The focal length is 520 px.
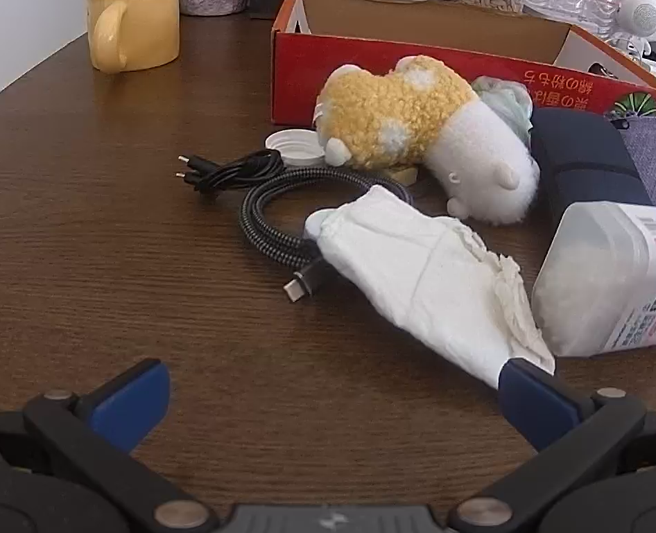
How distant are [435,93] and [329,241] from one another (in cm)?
13.4

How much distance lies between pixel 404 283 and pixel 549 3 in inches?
27.12

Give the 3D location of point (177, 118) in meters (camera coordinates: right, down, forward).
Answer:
(-0.116, -0.113, 0.377)

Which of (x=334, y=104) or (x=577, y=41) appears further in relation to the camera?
(x=577, y=41)

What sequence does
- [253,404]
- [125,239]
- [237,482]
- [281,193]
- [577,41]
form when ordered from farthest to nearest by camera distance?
1. [577,41]
2. [281,193]
3. [125,239]
4. [253,404]
5. [237,482]

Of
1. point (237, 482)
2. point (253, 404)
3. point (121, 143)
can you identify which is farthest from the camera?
point (121, 143)

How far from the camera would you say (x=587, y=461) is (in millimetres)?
70

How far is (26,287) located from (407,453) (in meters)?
0.188

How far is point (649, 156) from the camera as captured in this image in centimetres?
30.0

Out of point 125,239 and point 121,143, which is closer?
point 125,239

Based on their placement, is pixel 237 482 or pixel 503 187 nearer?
pixel 237 482

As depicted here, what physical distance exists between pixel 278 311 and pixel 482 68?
0.766 ft

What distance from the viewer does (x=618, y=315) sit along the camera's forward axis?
0.621ft

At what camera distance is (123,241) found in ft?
0.837

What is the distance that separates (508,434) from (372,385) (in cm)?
5.7

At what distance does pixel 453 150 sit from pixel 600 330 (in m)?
0.132

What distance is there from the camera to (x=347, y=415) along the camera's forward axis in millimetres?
187

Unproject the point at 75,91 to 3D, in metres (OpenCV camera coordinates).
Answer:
(-0.231, -0.156, 0.414)

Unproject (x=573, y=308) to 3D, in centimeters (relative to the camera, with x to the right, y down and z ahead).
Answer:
(10.0, 1.8, 19.5)

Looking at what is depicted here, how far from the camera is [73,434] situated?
0.078 metres

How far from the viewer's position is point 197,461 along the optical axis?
166 millimetres

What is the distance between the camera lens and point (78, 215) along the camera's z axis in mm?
268

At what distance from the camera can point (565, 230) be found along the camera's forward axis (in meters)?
0.201
